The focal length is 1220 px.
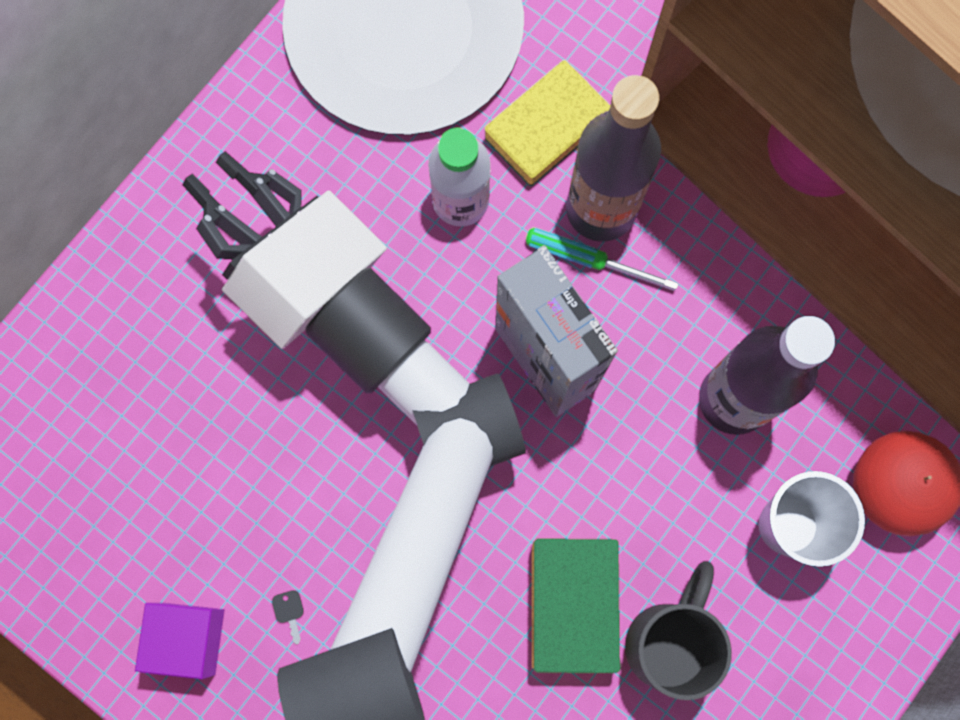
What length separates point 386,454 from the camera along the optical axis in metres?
0.986

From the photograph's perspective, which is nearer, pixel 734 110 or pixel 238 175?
pixel 238 175

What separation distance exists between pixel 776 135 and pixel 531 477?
0.342 meters

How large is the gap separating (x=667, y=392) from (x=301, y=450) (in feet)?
0.986

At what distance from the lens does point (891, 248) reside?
39.71 inches

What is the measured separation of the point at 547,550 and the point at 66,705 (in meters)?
0.611

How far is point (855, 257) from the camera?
1007 millimetres

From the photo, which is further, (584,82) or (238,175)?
(584,82)

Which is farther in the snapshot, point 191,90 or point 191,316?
point 191,90

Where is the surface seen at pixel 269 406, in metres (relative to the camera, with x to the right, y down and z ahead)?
(-0.171, 0.038, 0.993)

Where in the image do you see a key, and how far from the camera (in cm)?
(289,610), 96.0 cm

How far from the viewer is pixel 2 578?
0.968 meters

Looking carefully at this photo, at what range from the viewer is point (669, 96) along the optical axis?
103.4 centimetres

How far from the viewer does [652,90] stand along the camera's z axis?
0.799m

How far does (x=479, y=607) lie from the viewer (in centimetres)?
96.3

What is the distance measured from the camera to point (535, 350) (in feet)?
2.892

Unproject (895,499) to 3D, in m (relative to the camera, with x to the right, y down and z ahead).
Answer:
(0.310, 0.104, 0.911)

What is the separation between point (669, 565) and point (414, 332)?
0.921ft
